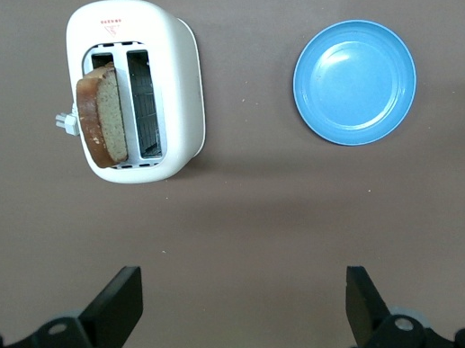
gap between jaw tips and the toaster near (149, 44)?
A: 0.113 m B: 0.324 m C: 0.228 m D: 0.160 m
B
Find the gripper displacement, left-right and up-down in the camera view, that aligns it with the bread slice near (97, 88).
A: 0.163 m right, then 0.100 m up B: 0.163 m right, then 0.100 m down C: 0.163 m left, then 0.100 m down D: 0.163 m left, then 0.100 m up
D
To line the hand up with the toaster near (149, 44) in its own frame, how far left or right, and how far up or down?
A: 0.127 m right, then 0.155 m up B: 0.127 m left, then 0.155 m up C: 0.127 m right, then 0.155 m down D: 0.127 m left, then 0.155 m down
B
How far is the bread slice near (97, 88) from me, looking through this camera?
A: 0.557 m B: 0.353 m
B
